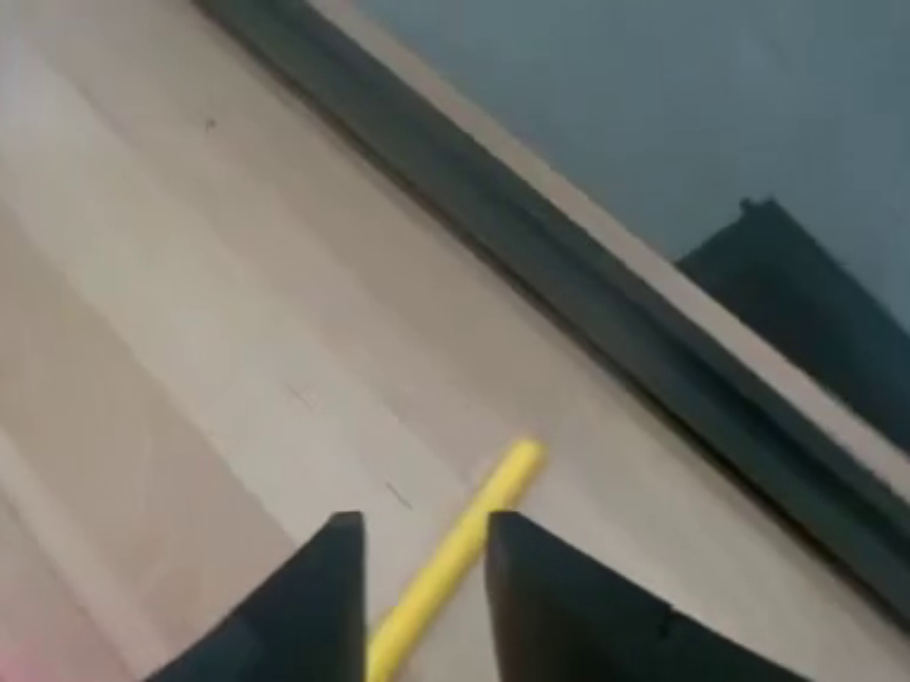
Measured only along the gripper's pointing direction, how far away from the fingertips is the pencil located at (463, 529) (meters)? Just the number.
0.093
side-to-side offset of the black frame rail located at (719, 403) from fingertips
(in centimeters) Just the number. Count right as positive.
8.3
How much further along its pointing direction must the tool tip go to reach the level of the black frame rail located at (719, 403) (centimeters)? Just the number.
9.4
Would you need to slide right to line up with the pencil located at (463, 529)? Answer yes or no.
Yes.
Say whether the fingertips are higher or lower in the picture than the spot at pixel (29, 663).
Higher.
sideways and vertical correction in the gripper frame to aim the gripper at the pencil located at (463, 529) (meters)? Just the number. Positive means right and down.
0.018, 0.045
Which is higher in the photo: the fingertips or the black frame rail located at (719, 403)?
The black frame rail located at (719, 403).
